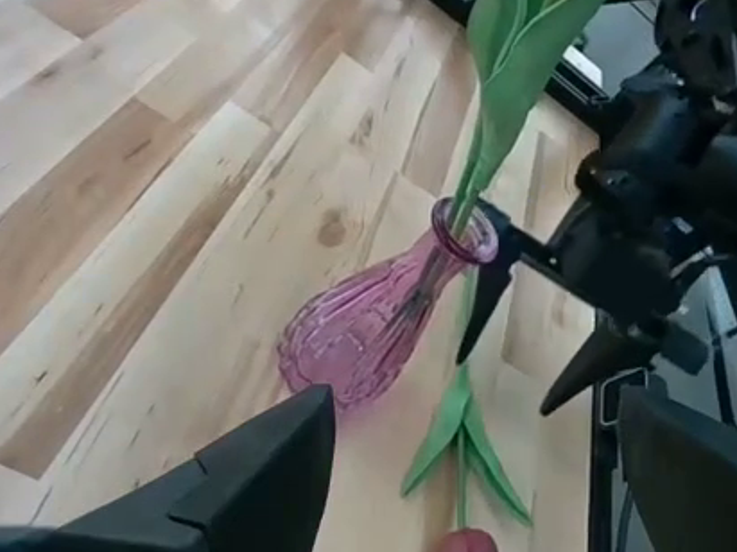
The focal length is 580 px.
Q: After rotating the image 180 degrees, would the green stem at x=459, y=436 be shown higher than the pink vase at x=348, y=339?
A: yes
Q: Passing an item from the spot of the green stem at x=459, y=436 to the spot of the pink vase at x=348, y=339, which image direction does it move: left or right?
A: left
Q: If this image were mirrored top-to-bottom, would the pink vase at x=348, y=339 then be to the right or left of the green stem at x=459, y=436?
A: left
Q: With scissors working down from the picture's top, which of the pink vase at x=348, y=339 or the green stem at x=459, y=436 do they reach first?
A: the pink vase
